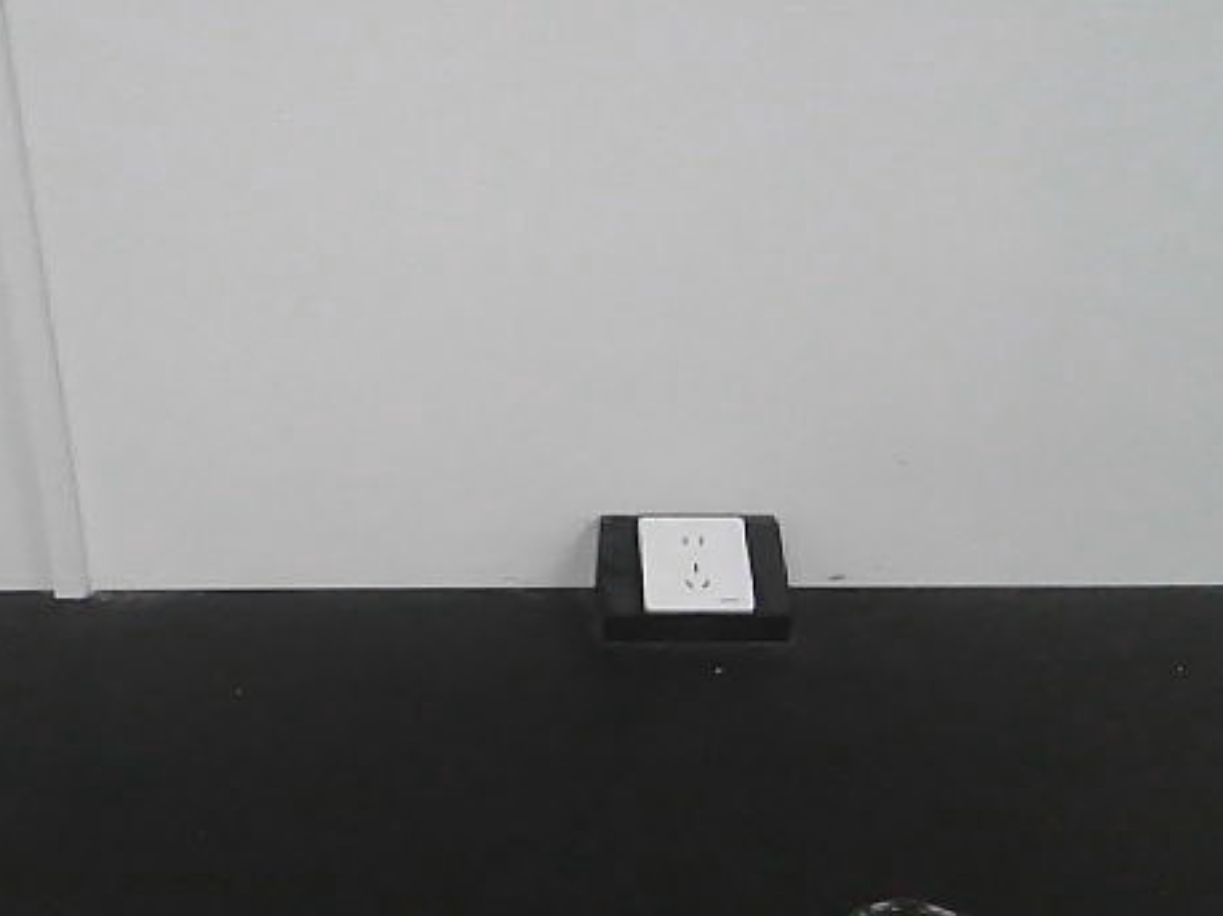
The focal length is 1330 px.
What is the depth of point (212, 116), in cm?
94.4
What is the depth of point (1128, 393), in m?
1.047
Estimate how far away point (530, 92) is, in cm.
93.8
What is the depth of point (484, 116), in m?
0.944
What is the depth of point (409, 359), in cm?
102.4
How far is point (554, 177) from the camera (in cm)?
96.6
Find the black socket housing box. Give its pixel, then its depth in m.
(660, 578), 1.027 m
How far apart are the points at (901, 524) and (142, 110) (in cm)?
66.9
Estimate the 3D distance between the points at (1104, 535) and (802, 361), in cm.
31.3
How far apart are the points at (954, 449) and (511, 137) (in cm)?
43.1
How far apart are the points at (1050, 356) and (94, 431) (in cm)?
75.5
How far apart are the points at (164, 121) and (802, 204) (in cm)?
46.9
